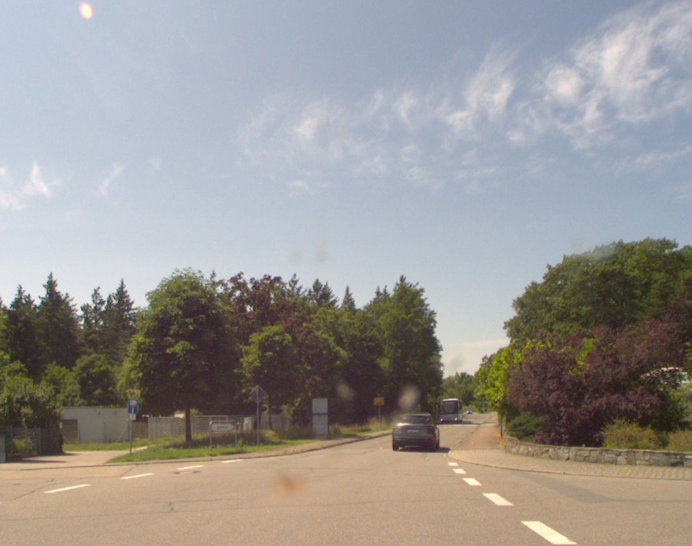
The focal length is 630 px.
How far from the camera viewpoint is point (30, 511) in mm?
9310

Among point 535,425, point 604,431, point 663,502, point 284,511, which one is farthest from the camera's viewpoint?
point 535,425

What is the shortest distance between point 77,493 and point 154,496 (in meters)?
2.09

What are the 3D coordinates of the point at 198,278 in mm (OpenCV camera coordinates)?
(-8287, 337, 34524)

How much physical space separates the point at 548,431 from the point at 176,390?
18.8 meters

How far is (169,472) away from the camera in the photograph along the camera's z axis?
657 inches

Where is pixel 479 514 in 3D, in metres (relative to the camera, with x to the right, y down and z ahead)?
(1.86, 3.40, 8.82)

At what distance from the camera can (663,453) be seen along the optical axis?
1678 centimetres

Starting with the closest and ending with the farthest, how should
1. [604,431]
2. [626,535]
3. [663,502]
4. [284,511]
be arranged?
[626,535] < [284,511] < [663,502] < [604,431]

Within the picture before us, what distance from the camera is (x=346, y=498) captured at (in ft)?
34.3

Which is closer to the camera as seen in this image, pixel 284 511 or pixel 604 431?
pixel 284 511

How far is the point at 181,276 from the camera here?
114 ft

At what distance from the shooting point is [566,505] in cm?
966

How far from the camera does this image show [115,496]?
11.1m

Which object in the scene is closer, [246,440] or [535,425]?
[535,425]

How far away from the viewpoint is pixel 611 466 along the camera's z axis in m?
16.9

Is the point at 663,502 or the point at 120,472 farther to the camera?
the point at 120,472

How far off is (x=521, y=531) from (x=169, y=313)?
92.0 feet

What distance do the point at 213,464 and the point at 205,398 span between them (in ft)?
41.1

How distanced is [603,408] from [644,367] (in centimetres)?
169

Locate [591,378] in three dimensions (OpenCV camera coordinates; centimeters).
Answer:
(805, 361, 2194)

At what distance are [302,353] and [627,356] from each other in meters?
27.2

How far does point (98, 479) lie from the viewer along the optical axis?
572 inches
